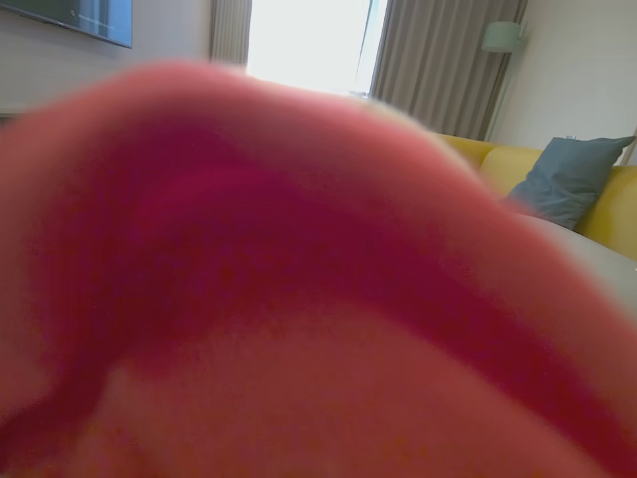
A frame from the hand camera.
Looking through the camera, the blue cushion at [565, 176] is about 1.43 m away.
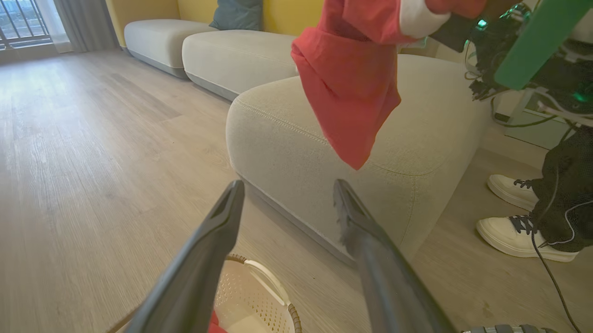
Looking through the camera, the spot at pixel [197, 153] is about 0.96 m away.
